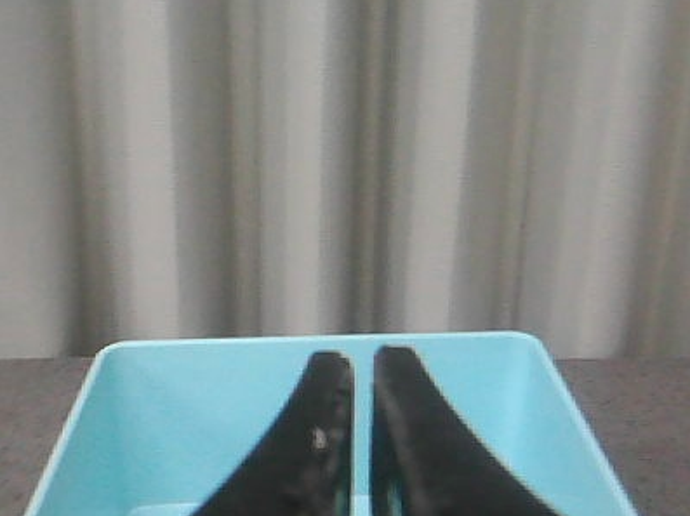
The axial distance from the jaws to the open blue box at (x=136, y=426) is 30.2 cm.
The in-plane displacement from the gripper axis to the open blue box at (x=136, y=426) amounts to 11.8 cm to the left and 20.4 cm down.
